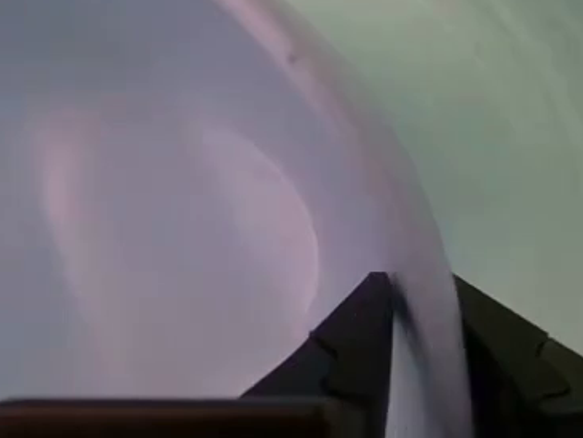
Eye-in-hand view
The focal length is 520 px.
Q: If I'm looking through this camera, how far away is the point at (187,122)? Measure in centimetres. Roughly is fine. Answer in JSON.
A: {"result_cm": 14}
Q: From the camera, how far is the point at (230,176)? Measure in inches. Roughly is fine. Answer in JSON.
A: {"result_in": 5}
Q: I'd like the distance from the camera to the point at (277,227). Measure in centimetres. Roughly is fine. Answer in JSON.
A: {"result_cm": 14}
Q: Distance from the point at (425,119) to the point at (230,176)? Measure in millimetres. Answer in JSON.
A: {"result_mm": 53}
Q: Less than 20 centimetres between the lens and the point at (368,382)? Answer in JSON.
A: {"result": true}
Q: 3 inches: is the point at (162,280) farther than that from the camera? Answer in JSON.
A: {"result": true}
